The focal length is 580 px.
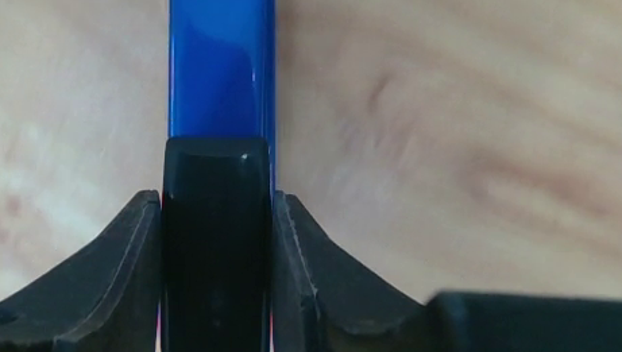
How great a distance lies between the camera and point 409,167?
204mm

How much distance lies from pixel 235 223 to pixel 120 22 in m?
0.09

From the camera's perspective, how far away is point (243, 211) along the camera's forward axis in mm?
134

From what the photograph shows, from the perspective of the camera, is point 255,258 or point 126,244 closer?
point 126,244

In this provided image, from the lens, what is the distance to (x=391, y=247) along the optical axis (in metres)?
0.21

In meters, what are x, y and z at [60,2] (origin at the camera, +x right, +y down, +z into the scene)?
(-0.082, -0.057, 0.177)

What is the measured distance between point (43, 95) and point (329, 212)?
10.6 centimetres

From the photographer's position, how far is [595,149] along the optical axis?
0.692 ft

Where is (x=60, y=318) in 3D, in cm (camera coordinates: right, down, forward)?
(-3.1, 1.8, 6.8)

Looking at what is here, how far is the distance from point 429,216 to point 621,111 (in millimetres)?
71

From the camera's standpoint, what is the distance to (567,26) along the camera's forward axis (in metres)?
0.20

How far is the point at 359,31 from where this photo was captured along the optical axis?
192 millimetres

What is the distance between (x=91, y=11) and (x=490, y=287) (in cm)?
16.7

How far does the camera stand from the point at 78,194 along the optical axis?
0.629ft

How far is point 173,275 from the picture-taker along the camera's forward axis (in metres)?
0.13

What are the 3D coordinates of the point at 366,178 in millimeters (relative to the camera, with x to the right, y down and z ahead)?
(18, 1, 203)

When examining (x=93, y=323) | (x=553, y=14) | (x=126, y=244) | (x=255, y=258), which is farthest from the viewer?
(x=553, y=14)

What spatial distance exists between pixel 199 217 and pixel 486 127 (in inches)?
4.47

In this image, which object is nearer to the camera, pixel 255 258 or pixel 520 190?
pixel 255 258

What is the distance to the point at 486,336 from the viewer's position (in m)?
0.04

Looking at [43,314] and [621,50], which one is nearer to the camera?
[43,314]

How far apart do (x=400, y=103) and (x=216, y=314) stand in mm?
100

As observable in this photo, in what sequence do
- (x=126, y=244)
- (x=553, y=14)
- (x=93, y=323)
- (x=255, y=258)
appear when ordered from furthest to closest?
(x=553, y=14) → (x=255, y=258) → (x=126, y=244) → (x=93, y=323)
